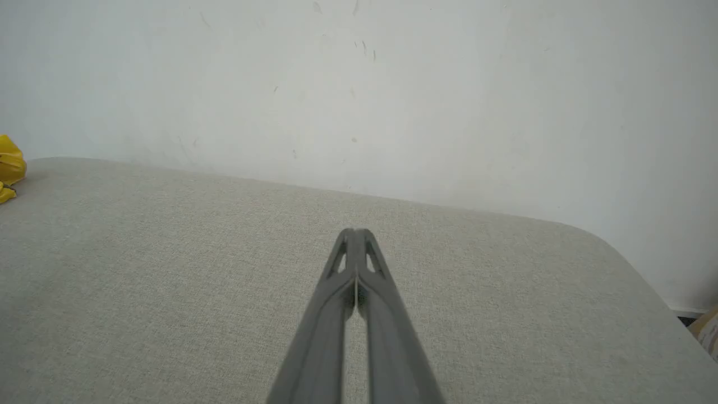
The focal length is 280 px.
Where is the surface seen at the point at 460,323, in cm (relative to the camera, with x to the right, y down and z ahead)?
(9.6, 11.4, 25.6)

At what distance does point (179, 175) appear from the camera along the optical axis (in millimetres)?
466

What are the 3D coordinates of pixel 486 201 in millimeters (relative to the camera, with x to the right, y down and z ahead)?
(276, 1, 589)

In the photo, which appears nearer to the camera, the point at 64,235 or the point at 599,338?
the point at 599,338

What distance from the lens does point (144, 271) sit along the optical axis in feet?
0.886

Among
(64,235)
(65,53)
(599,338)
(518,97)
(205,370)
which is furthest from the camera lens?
(65,53)

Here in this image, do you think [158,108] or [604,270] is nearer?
[604,270]

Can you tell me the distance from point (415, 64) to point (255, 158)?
38.4 cm

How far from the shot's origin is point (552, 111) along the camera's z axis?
1.546 ft

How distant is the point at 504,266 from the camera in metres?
0.331

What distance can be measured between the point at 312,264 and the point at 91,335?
19.3cm

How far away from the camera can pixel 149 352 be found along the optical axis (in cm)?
20.9

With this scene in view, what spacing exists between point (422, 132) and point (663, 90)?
39.6 centimetres

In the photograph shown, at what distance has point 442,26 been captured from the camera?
42.9 centimetres

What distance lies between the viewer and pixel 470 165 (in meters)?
0.551

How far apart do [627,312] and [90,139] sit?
1.068 meters

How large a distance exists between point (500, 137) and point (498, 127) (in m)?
0.020

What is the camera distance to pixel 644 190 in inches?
20.51

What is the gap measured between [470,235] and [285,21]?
451 millimetres

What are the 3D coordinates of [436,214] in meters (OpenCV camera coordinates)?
(0.122, 0.020, 0.428)

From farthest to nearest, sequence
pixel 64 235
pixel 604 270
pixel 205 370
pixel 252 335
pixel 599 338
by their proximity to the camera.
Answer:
pixel 604 270
pixel 64 235
pixel 599 338
pixel 252 335
pixel 205 370

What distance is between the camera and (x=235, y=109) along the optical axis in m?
0.560

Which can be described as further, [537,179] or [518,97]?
[537,179]
